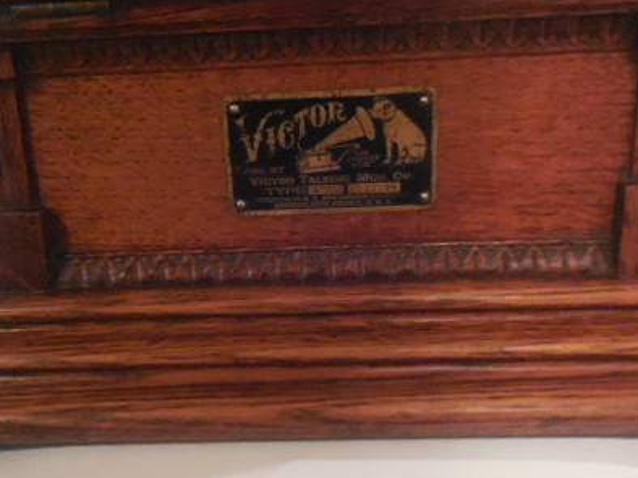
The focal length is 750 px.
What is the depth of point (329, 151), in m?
0.342
